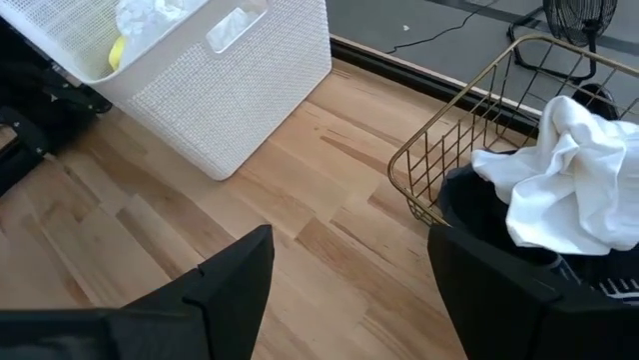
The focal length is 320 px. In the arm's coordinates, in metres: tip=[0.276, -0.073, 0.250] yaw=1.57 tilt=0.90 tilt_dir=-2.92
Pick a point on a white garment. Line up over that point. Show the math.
White garment: pixel (569, 170)
Where the gripper would land: (402, 318)
Error right in the image ≈ 0.147 m
Error up in the image ≈ 0.095 m
Image right, in the arm's axes = (cos(yaw), sin(yaw)) = (cos(1.57), sin(1.57)) = (0.001, 1.000)
Image up, in the arm's axes = (-sin(yaw), cos(yaw)) = (-1.000, 0.001)
Move = error right × image right + error up × image up = 0.147 × (0.001, 1.000) + 0.095 × (-1.000, 0.001) = (-0.095, 0.147) m
New position = tip + move = (0.276, -0.073) + (-0.095, 0.147) = (0.181, 0.074) m
Length of the move = √((-0.095)² + 0.147²) = 0.175 m
Lined up before moving (within 0.02 m)? 0.175 ≥ 0.02, so no
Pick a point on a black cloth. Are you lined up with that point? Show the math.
Black cloth: pixel (479, 214)
Where the gripper would land: (402, 318)
Error right in the image ≈ 0.088 m
Error up in the image ≈ 0.091 m
Image right, in the arm's axes = (cos(yaw), sin(yaw)) = (cos(1.57), sin(1.57)) = (0.001, 1.000)
Image up, in the arm's axes = (-sin(yaw), cos(yaw)) = (-1.000, 0.001)
Move = error right × image right + error up × image up = 0.088 × (0.001, 1.000) + 0.091 × (-1.000, 0.001) = (-0.091, 0.088) m
New position = tip + move = (0.276, -0.073) + (-0.091, 0.088) = (0.185, 0.015) m
Length of the move = √((-0.091)² + 0.088²) = 0.127 m
Lined up (within 0.02 m)? 0.127 ≥ 0.02, so no
